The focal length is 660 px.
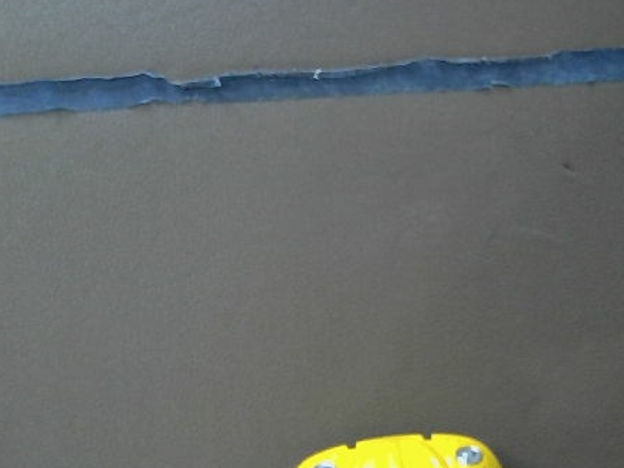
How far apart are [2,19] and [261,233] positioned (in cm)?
8.9

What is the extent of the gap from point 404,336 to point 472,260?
0.026 m

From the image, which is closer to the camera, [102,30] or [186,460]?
[186,460]

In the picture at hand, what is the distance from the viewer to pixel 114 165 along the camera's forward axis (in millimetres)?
171

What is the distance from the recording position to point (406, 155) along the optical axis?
17.1cm

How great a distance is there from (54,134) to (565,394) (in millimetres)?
145

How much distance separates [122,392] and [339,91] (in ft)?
0.306

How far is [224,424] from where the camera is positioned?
159 millimetres

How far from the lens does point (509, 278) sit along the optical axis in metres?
0.165

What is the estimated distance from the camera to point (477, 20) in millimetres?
178

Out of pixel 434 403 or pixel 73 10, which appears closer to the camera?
pixel 434 403

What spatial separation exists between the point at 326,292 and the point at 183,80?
0.067m

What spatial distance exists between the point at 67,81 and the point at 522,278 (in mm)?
128

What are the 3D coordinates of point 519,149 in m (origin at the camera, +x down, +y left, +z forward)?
(-0.022, -0.055, 0.171)

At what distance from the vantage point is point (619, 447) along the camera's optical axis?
0.156 m

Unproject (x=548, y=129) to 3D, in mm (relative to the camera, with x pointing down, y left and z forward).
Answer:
(-28, -63, 172)

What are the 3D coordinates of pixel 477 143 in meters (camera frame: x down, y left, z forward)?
(-0.024, -0.044, 0.171)

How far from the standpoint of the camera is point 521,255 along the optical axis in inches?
6.53

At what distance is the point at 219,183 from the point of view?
0.170 m

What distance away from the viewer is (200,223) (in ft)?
0.552
